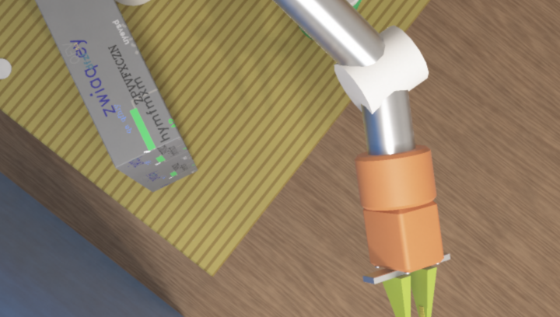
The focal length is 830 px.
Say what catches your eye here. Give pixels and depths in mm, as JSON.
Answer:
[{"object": "box", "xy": [110, 74], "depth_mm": 706}, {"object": "coin", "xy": [1, 68], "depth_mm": 1010}]

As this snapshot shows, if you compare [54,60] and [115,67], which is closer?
[115,67]

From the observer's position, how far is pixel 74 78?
2.310 feet

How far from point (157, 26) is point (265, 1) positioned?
0.14 meters

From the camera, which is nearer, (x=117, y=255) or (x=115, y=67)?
(x=115, y=67)

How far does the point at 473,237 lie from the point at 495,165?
17.8 cm

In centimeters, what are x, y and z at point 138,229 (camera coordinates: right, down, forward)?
(-32.0, 16.0, 187.9)

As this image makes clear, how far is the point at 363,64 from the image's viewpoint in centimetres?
68.9

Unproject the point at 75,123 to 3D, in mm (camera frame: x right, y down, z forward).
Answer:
(-248, -43, 1010)

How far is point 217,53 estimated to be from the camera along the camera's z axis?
3.372 ft

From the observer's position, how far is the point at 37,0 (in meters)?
0.71

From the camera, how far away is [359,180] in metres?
0.72

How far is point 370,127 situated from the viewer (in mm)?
709

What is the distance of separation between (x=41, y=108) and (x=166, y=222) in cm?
20.5

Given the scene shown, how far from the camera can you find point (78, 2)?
71.1 cm

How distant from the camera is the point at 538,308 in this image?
1.91 metres

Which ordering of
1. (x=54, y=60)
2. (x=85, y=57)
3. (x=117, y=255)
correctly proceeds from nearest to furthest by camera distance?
(x=85, y=57) < (x=54, y=60) < (x=117, y=255)

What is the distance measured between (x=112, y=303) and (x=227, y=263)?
552mm
